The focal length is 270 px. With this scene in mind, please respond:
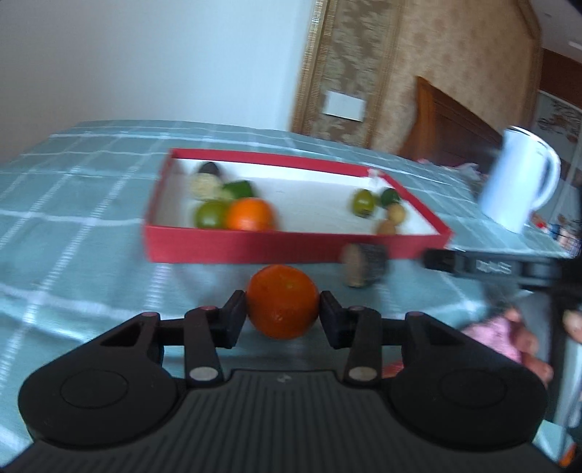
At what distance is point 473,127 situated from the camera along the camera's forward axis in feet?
4.329

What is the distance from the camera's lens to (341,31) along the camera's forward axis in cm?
74.6

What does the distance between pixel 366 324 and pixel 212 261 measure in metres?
0.139

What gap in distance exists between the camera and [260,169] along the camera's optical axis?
0.361 m

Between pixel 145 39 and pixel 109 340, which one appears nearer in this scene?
pixel 109 340

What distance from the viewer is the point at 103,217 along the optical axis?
0.734 feet

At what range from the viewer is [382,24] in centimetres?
78.1

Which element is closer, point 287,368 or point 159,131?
point 287,368

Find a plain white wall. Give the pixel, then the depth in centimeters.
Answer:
[146, 58], 63.8 centimeters

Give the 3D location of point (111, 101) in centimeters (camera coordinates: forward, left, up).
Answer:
(66.5, 54.7, 41.0)

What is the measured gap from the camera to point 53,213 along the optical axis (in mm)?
206

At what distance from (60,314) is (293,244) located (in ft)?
0.584

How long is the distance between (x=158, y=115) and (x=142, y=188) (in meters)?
0.629

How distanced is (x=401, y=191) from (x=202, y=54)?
0.743 metres

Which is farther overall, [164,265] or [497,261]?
[164,265]

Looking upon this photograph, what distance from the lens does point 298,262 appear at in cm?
22.2

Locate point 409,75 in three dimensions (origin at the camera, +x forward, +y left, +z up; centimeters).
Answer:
(101.8, -58.9, 72.3)

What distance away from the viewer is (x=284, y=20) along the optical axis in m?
0.733
